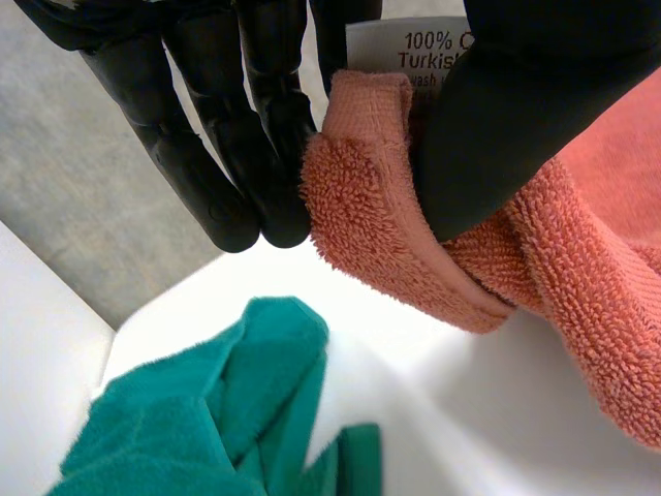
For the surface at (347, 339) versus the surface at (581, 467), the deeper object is the surface at (347, 339).
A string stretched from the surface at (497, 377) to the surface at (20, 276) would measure 58.0 centimetres.
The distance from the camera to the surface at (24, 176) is 53.7 centimetres.
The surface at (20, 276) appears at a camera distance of 52.5 centimetres.
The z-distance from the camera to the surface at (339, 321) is 38.2 centimetres.
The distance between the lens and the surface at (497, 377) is 27.9 centimetres.
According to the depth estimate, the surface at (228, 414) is 32.1 centimetres from the camera.
